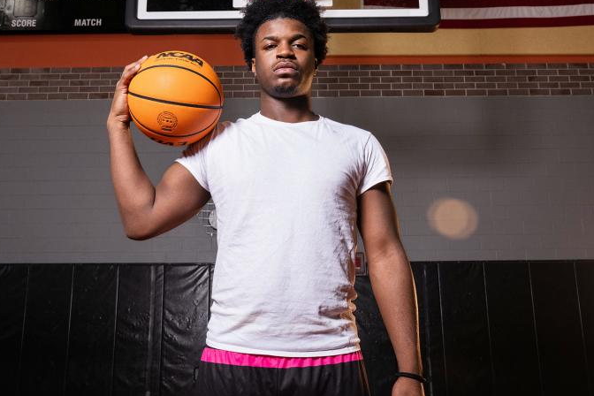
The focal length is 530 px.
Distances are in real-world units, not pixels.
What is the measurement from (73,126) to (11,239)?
1.21 m

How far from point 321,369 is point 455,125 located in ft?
14.4

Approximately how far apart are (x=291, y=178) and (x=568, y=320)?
436 centimetres

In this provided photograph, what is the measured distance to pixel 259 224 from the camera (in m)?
1.33

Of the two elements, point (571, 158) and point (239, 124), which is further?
point (571, 158)

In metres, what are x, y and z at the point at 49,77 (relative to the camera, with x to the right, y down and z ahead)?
(-2.49, -1.21, 5.29)

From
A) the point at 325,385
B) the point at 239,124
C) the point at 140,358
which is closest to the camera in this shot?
the point at 325,385

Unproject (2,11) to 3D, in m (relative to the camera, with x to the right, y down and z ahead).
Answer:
(-2.95, -1.86, 5.25)

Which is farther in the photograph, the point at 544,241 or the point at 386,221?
the point at 544,241

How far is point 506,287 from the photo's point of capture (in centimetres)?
485

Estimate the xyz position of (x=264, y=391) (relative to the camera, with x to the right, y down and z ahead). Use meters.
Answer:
(-0.08, 0.45, 1.25)

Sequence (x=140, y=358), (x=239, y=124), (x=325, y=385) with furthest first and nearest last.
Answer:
(x=140, y=358), (x=239, y=124), (x=325, y=385)

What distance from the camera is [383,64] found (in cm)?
534

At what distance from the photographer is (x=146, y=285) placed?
489 cm

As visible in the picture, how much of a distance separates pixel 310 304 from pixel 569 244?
177 inches

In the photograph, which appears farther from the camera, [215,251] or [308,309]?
[215,251]

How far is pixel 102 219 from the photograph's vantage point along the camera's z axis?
506cm

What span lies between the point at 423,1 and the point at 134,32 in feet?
6.18

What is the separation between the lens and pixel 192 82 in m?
1.62

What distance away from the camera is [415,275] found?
494cm

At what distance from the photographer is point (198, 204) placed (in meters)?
1.52

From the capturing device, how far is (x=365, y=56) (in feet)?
17.5

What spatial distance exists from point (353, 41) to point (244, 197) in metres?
4.34
